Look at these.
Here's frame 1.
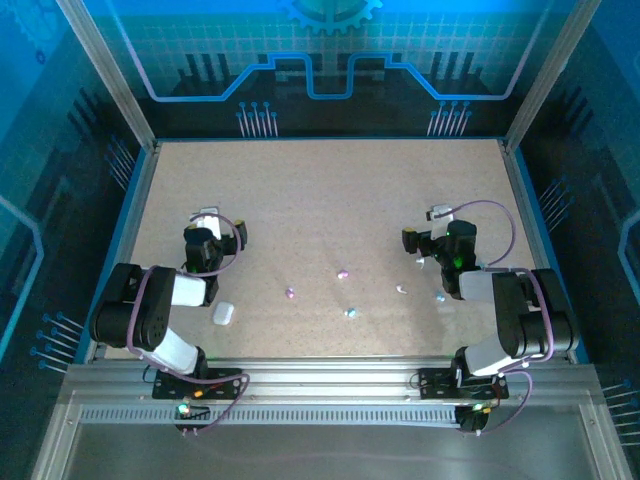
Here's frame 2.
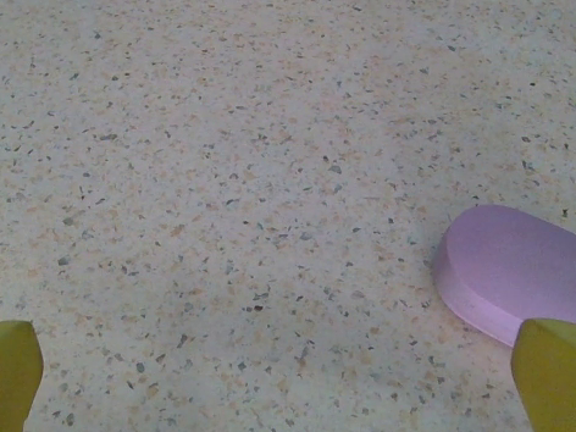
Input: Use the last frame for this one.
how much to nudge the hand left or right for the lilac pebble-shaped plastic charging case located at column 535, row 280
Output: Right by 8.3 centimeters
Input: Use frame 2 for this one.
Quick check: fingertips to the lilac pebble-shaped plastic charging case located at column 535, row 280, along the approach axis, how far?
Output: 5.1 centimeters
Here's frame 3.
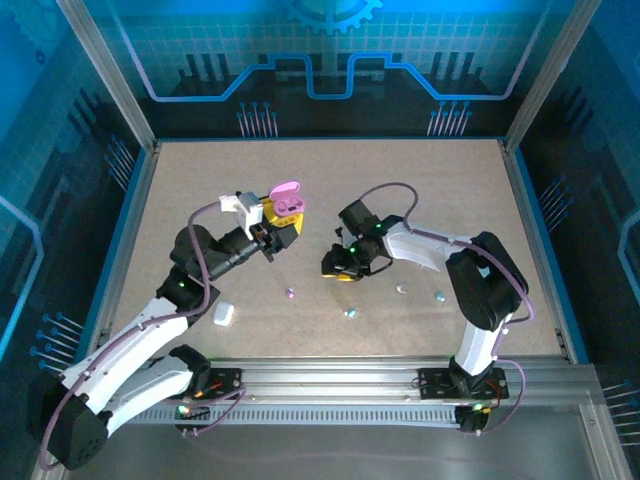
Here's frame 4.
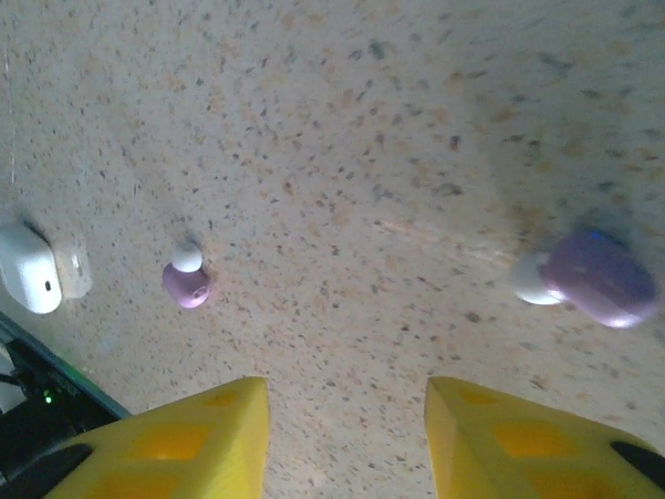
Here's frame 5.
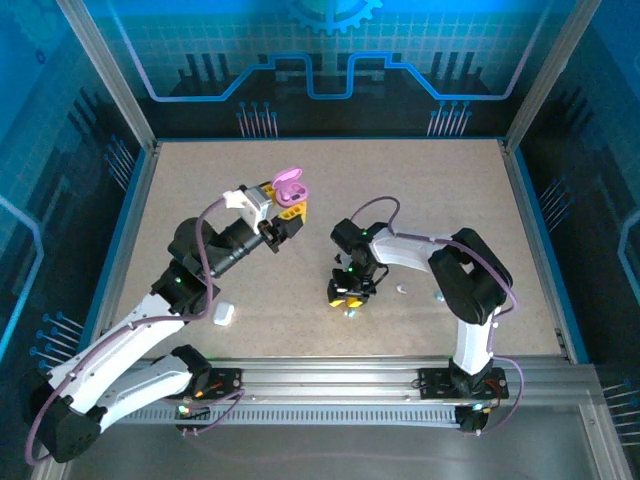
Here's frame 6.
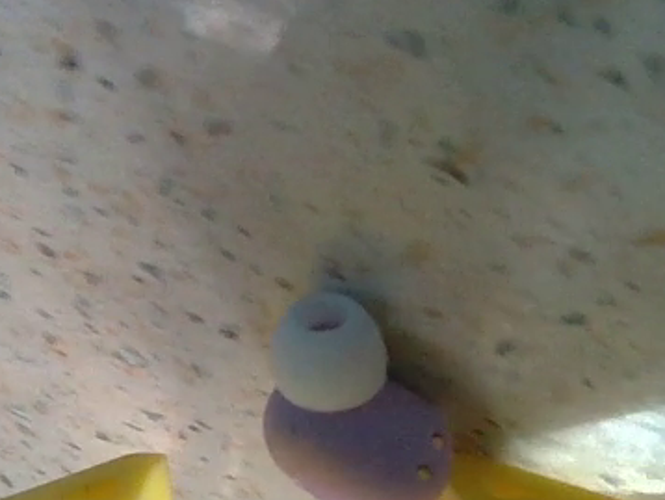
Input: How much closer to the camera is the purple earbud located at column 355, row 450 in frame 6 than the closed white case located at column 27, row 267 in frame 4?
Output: 18.6 centimeters
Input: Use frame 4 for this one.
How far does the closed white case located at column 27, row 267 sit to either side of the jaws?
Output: Left by 19.4 centimeters
